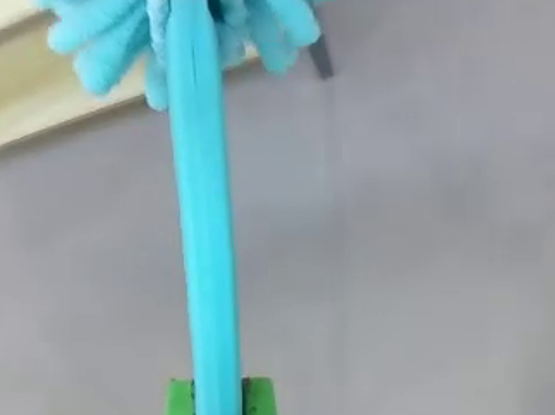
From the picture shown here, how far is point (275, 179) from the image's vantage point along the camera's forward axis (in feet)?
1.67

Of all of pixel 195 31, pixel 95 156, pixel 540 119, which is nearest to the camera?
pixel 195 31

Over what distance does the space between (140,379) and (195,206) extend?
47.3 centimetres

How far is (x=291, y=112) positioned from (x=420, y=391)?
0.25 metres

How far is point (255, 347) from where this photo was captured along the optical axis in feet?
1.73

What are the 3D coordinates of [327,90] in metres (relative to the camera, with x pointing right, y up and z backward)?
(0.041, 0.093, -0.494)

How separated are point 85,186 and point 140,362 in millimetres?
170

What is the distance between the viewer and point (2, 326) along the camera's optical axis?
0.58m

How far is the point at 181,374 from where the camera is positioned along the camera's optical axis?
0.54 m

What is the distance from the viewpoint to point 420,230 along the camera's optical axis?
0.49 m

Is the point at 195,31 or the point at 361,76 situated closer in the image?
the point at 195,31

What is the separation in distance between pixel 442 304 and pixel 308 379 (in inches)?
5.10

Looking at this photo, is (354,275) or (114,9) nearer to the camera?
(114,9)

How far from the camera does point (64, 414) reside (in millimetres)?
574

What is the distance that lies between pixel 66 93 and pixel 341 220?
0.24 m

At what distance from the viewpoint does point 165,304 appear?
1.772 feet

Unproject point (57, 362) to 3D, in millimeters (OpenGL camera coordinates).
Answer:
(-211, -151, -569)

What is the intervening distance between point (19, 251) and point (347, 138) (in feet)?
1.06

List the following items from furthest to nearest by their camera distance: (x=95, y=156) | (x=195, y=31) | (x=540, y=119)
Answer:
(x=95, y=156), (x=540, y=119), (x=195, y=31)

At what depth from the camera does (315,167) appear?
50.2 cm

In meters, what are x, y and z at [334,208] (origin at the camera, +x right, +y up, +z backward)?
(0.046, 0.000, -0.503)

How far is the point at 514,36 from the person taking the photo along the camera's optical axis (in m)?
0.46

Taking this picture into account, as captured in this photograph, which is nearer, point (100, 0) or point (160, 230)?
point (100, 0)
